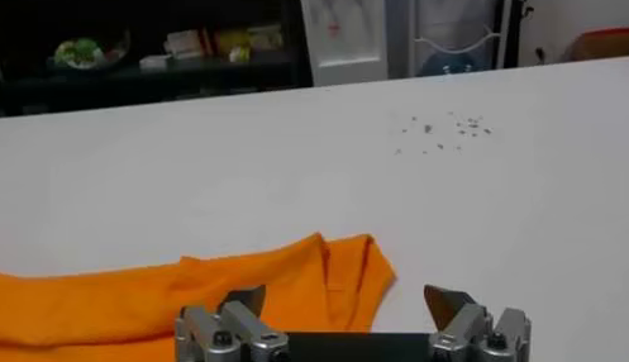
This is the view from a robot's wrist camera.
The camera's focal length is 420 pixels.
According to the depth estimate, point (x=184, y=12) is 193.2 cm from the camera.
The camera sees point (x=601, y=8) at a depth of 172.6 cm.
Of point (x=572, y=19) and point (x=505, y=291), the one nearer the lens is point (x=505, y=291).
